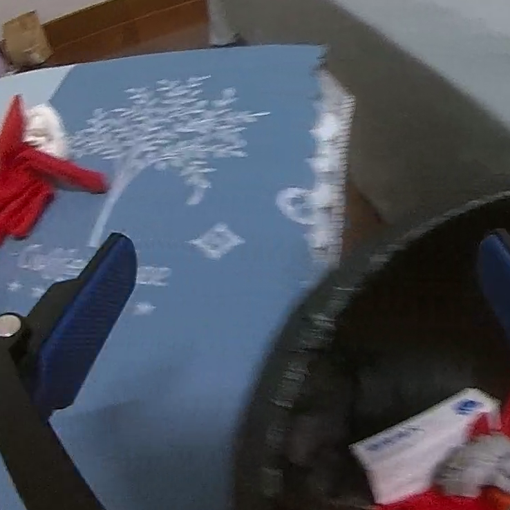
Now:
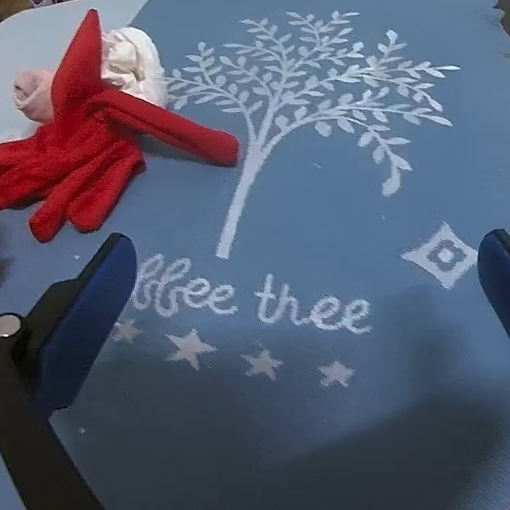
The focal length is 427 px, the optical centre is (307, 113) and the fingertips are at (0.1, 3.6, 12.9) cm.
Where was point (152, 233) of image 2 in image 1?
[55, 236]
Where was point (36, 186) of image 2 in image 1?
out of view
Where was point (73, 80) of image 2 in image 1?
[6, 144]
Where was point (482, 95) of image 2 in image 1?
[281, 131]
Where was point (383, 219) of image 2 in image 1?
[184, 220]
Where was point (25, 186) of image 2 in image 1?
out of view
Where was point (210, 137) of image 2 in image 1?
[89, 175]
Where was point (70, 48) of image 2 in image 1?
[4, 121]
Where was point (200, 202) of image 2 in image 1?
[83, 216]
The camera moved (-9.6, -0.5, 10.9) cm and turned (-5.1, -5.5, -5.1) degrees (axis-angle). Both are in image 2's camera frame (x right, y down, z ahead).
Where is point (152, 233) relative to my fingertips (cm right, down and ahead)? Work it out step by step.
In image 1: (55, 236)
Lens distortion: too large to triangulate
Depth ≈ 19.0 cm
Right of the camera ≈ -7.5 cm
Down from the camera ≈ 5.8 cm
From the fingertips = (right, down, depth) − fingertips = (-7.5, 5.8, 19.0) − (0.1, 3.6, 12.9) = (-7.6, 2.2, 6.1) cm
Between the fingers? no
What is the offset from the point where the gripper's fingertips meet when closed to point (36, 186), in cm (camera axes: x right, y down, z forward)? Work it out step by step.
In image 1: out of view, so can't triangulate
Depth ≈ 19.8 cm
Right of the camera ≈ -15.0 cm
Down from the camera ≈ 4.0 cm
From the fingertips = (right, down, depth) − fingertips = (-15.0, 4.0, 19.8) − (0.1, 3.6, 12.9) = (-15.1, 0.4, 6.9) cm
Between the fingers? no
